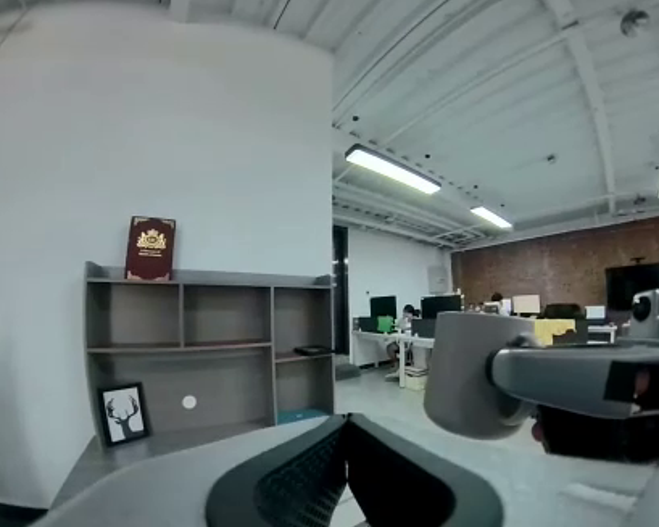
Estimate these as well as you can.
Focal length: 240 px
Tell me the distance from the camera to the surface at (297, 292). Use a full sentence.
The camera is separated from the surface at (297, 292) by 105.9 cm.
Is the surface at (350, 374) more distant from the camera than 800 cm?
No.
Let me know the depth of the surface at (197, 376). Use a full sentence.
The image puts the surface at (197, 376) at a depth of 79.1 cm.
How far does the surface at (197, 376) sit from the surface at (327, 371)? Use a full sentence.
Going straight from the surface at (327, 371) to the surface at (197, 376) covers 52.0 cm.
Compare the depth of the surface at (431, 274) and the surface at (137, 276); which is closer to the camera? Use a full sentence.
The nearer to the camera, of the surface at (431, 274) and the surface at (137, 276), is the surface at (137, 276).
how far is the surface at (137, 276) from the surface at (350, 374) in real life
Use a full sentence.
The 3D distance between the surface at (350, 374) and the surface at (137, 276) comes to 317.5 cm.
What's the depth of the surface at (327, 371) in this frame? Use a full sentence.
The camera is separated from the surface at (327, 371) by 96.4 cm.
